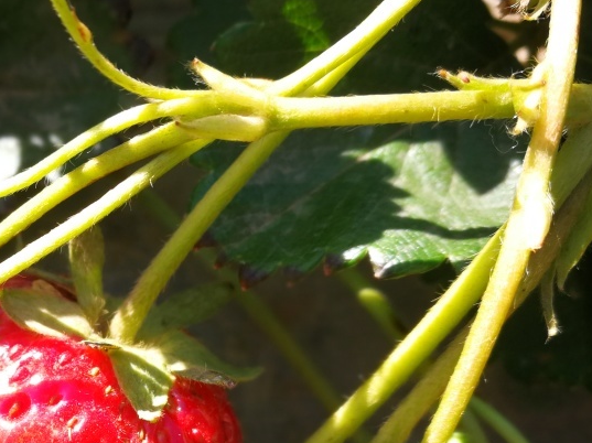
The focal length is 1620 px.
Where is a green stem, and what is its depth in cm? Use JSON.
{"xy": [346, 412], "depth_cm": 17.2}
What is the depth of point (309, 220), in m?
0.18
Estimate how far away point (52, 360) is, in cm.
16.8
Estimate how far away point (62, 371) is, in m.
0.17
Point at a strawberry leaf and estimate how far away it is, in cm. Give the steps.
Position in the image: (366, 201)
Endpoints: (194, 198), (513, 182)
Size in pixels = sqrt((513 - 194)^2 + (198 - 182)^2) = 319 px
Physical size ≈ 3.5 cm
Depth = focal length * physical size / size in pixels = 1620 * 3.5 / 319 = 17.8 cm
